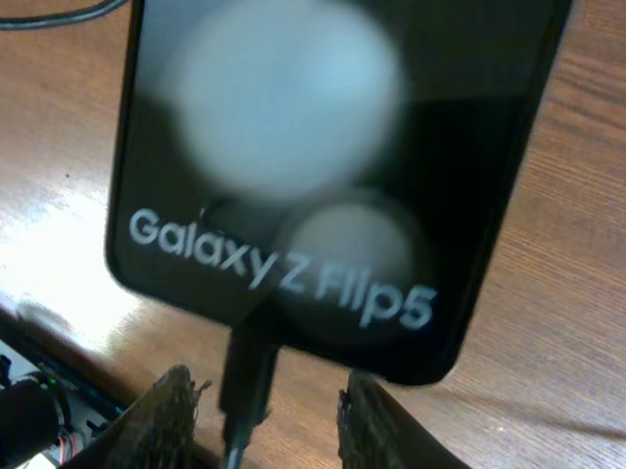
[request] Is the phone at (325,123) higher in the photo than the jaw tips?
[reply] Yes.
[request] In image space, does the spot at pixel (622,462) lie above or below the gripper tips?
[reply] The spot at pixel (622,462) appears below the gripper tips in the 2D image.
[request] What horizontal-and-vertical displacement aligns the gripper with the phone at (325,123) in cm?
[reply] Correction is 0.9 centimeters to the right and 5.9 centimeters up.
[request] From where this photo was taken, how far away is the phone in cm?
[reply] 6.9 centimeters, roughly.
